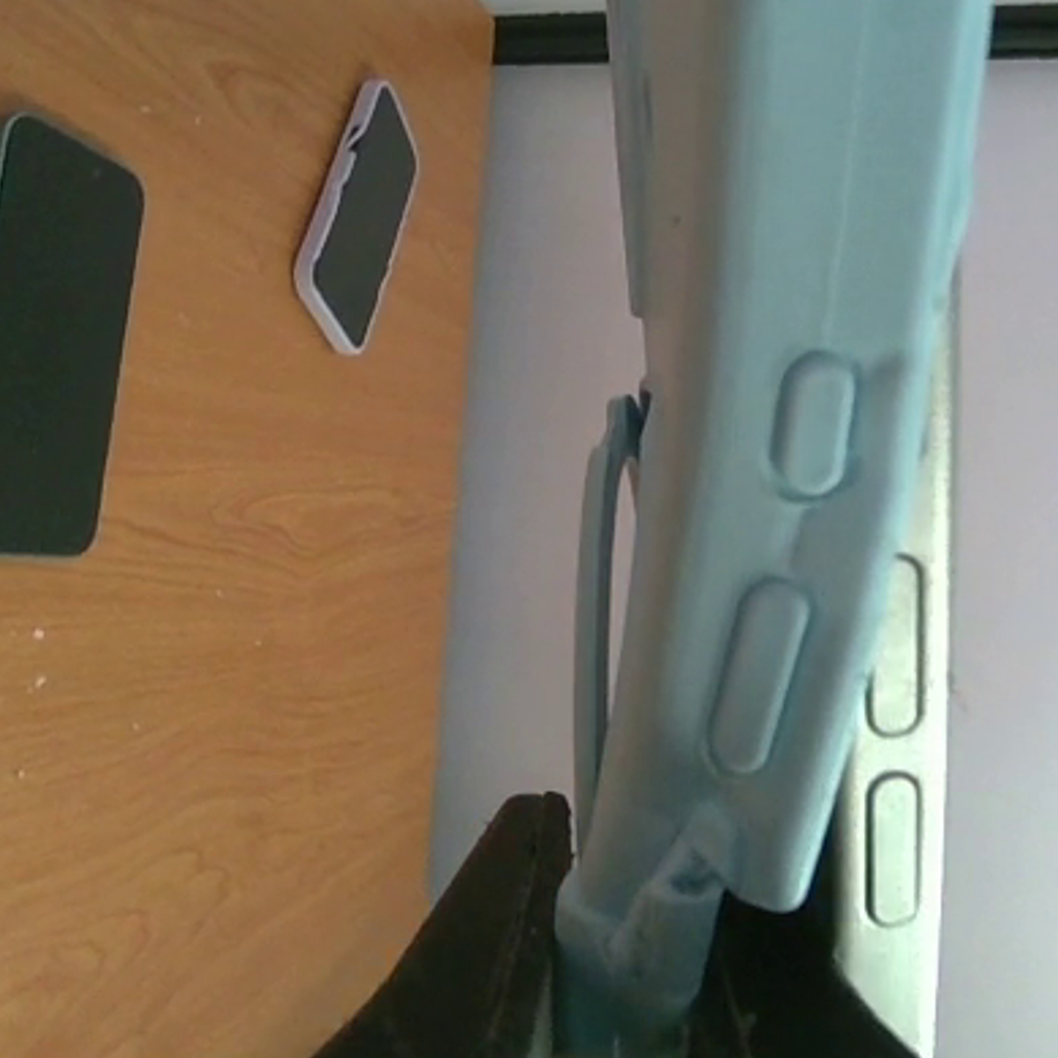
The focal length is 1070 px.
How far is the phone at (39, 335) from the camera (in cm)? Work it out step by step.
Actual size ≈ 14.6 cm
Endpoints: (6, 554), (70, 137)
Apparent size = √((70 - 6)² + (554 - 137)²) = 422 px
Depth = focal length · actual size / apparent size = 1070 · 14.6 / 422 = 37.0 cm
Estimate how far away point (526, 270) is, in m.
0.855
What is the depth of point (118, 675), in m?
0.426
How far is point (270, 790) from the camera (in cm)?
55.4
